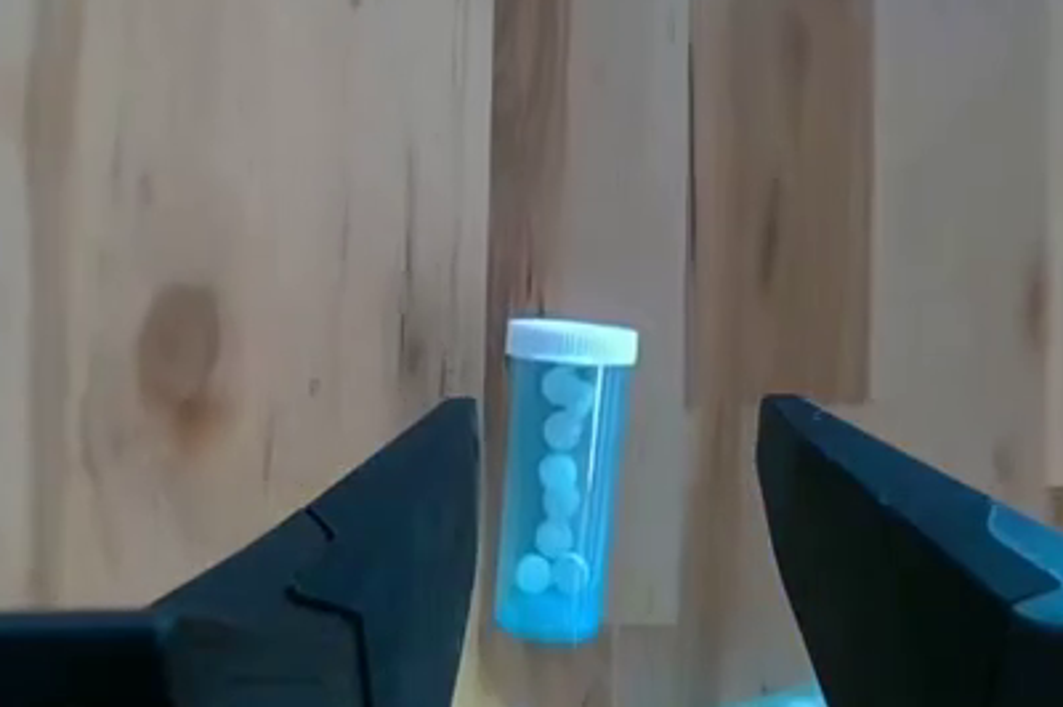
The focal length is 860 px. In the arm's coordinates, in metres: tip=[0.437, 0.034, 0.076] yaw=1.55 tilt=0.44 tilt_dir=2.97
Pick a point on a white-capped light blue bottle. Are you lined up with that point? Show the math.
White-capped light blue bottle: at (572, 357)
Spot straight below the gripper: (578, 395)
Gap right in the picture ≈ -0.002 m
Gap up in the picture ≈ 0.008 m
Picture right, in the arm's axes = (cos(yaw), sin(yaw)) = (cos(1.55), sin(1.55)) = (0.021, 1.000)
Picture up, in the arm's axes = (-sin(yaw), cos(yaw)) = (-1.000, 0.021)
Move = gap right · picture right + gap up · picture up = -0.002 · (0.021, 1.000) + 0.008 · (-1.000, 0.021) = (-0.008, -0.002) m
Goal = tip + move = (0.437, 0.034) + (-0.008, -0.002) = (0.429, 0.032) m
Length of the move = √((-0.008)² + (-0.002)²) = 0.008 m
Lined up (within 0.02 m)? 0.008 < 0.02, so yes
